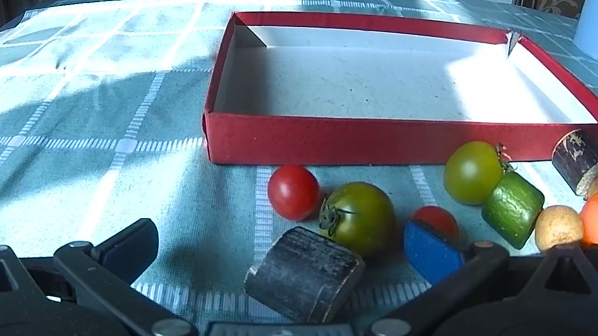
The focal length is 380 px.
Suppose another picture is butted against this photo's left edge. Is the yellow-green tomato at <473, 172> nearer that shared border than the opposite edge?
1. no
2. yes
1. no
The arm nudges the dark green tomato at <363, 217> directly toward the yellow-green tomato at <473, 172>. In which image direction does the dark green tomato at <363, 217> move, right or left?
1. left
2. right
2. right
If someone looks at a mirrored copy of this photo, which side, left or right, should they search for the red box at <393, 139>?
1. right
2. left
2. left
